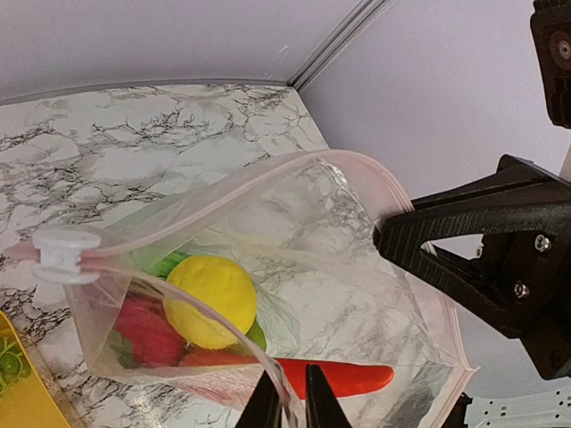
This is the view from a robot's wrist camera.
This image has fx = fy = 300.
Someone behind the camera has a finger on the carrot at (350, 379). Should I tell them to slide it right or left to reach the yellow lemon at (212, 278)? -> left
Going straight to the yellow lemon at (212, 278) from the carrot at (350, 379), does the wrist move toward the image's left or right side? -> left
